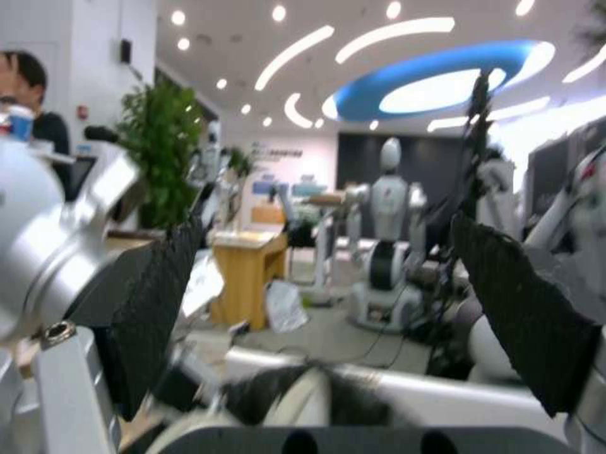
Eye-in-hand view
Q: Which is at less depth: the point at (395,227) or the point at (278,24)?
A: point at (395,227)
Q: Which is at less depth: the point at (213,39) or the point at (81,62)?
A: point at (81,62)
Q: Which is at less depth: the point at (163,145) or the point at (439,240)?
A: point at (439,240)
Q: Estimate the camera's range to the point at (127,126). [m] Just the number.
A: 2.89
